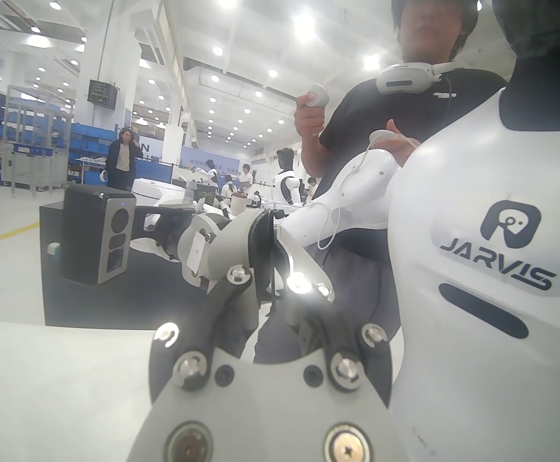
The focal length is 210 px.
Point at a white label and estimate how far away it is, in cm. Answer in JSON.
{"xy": [195, 255], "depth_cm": 20.8}
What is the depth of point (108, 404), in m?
0.370
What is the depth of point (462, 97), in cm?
51.3
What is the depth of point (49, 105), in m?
4.109
